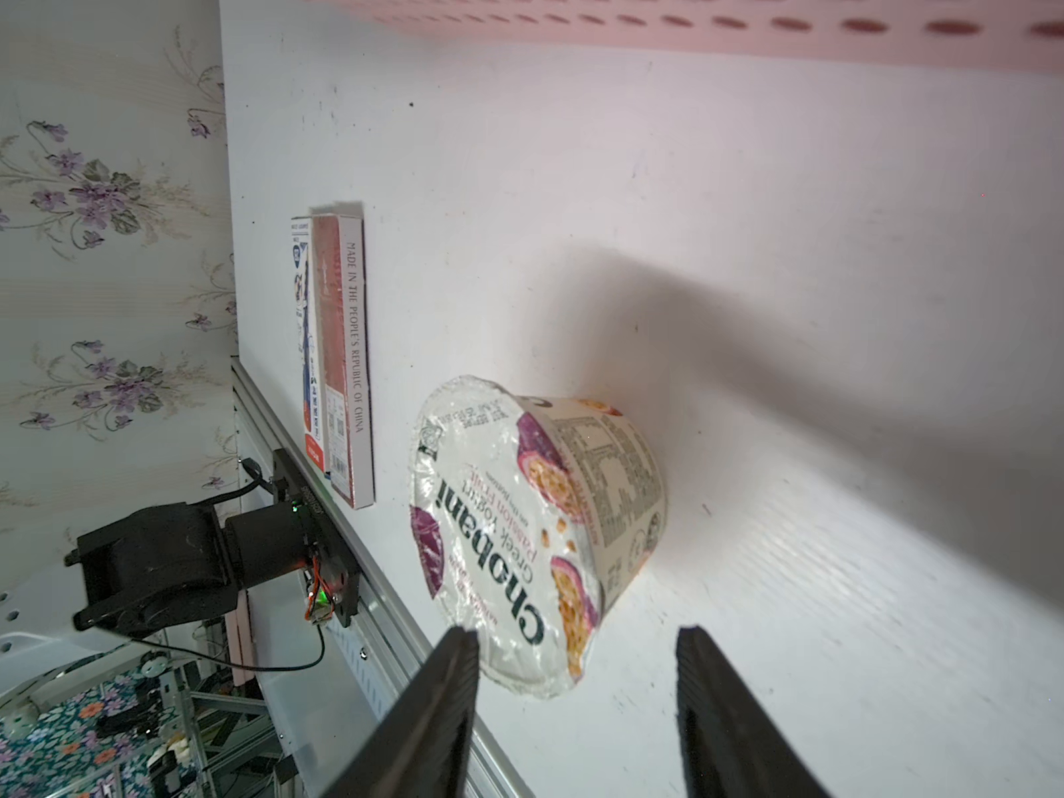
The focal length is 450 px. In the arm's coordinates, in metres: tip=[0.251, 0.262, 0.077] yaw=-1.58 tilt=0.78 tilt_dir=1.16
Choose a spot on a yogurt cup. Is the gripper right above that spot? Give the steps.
Yogurt cup: pixel (538, 486)
Spot straight below the gripper: (597, 628)
Gap right in the picture ≈ -0.021 m
Gap up in the picture ≈ 0.026 m
Picture right, in the arm's axes = (cos(yaw), sin(yaw)) = (cos(-1.58), sin(-1.58)) = (-0.009, -1.000)
Picture up, in the arm's axes = (-sin(yaw), cos(yaw)) = (1.000, -0.009)
Move = gap right · picture right + gap up · picture up = -0.021 · (-0.009, -1.000) + 0.026 · (1.000, -0.009) = (0.026, 0.021) m
Goal = tip + move = (0.251, 0.262) + (0.026, 0.021) = (0.277, 0.283) m
Length of the move = √(0.026² + 0.021²) = 0.033 m
Lined up (within 0.02 m)? 0.033 ≥ 0.02, so no
